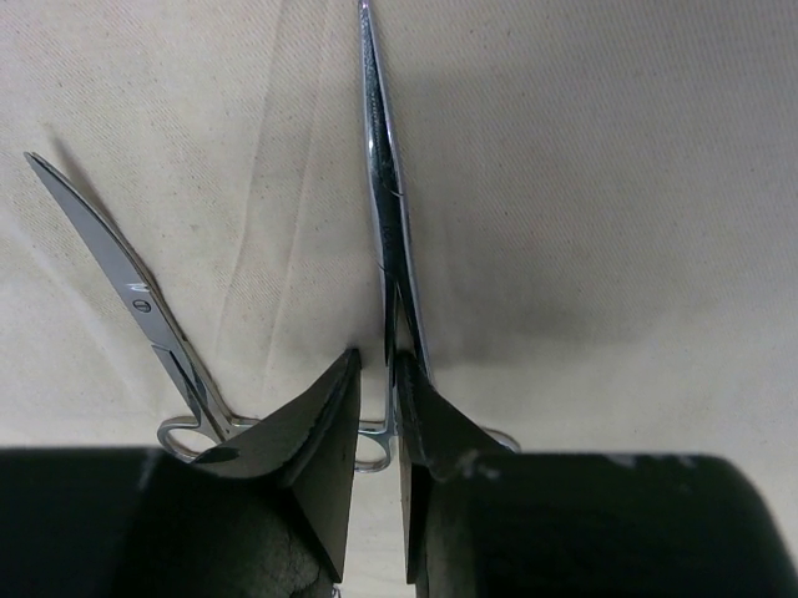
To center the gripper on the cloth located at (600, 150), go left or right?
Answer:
Right.
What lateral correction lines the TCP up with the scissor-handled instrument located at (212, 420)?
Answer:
2.4 in left.
